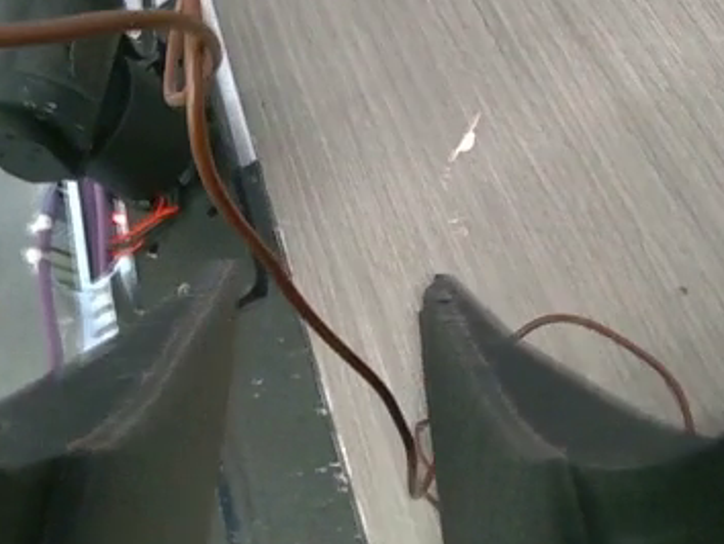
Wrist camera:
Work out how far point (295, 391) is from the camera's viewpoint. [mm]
352 mm
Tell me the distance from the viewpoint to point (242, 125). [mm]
408 mm
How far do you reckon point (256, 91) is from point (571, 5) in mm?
165 mm
